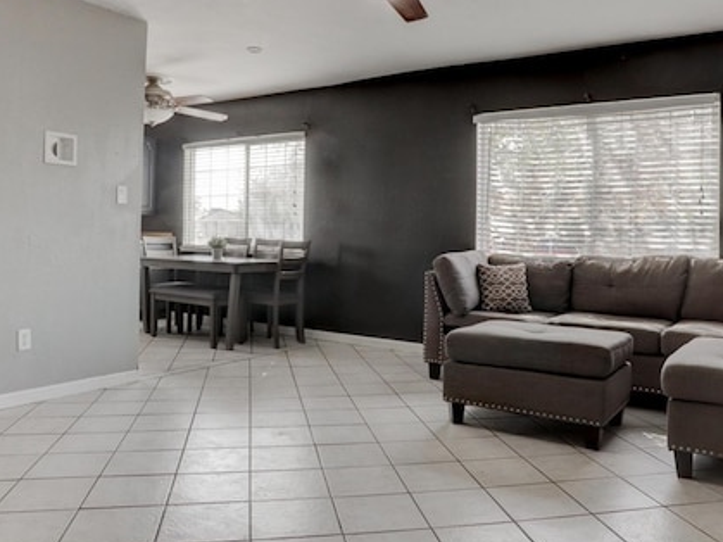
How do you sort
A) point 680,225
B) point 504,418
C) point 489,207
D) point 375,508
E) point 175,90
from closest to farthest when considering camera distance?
point 375,508 → point 504,418 → point 680,225 → point 489,207 → point 175,90

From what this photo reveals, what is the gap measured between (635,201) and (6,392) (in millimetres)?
4374

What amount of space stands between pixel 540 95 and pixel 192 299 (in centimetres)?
349

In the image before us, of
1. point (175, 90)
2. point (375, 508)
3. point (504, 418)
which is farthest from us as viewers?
point (175, 90)

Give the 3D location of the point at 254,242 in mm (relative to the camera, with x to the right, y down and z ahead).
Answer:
(-1117, -301, 6194)

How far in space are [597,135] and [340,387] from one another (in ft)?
8.91

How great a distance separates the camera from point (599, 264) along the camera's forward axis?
432 cm

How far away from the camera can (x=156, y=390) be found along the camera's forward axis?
3879 millimetres

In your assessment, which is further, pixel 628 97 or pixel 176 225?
pixel 176 225

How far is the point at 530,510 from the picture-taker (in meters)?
2.23

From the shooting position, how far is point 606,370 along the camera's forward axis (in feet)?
9.43

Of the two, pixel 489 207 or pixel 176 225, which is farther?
pixel 176 225

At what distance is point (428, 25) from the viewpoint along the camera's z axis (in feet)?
13.3

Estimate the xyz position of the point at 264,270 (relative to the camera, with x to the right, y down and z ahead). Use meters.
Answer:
(-0.86, -0.01, 5.26)

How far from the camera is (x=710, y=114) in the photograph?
13.4 feet

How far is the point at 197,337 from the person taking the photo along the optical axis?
19.2 feet

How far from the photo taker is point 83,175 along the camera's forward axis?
3816mm

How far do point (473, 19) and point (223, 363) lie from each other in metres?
3.14

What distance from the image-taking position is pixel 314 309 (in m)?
5.97

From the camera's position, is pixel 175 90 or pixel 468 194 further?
pixel 175 90

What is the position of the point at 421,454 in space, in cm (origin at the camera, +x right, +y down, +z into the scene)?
(29, 86, 281)

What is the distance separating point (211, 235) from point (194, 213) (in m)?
0.39

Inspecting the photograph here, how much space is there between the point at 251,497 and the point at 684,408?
6.02 ft
